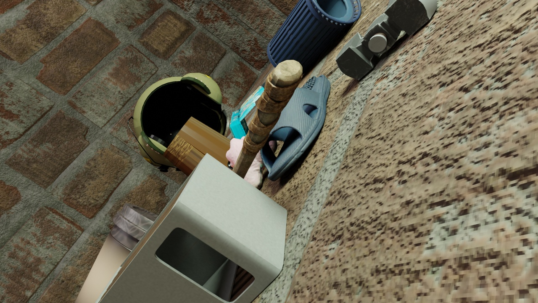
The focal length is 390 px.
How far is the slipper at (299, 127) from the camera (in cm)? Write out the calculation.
Edges: (328, 80), (267, 177)
Real span across the line of sight: about 18.1 cm
Apparent span = sqrt((328 - 267)^2 + (177 - 80)^2) = 115 px
Depth = focal length * real span / apparent span = 390 * 18.1 / 115 = 61.4 cm
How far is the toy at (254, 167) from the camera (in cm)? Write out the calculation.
Edges: (275, 141), (257, 188)
Real span across the line of sight: about 8.6 cm
Apparent span = sqrt((275 - 257)^2 + (188 - 141)^2) = 50 px
Depth = focal length * real span / apparent span = 390 * 8.6 / 50 = 67.1 cm
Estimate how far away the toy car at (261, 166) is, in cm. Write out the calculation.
Edges: (227, 165), (265, 167)
Real span across the line of sight: about 7.2 cm
Apparent span = sqrt((265 - 227)^2 + (167 - 165)^2) = 38 px
Depth = focal length * real span / apparent span = 390 * 7.2 / 38 = 73.9 cm
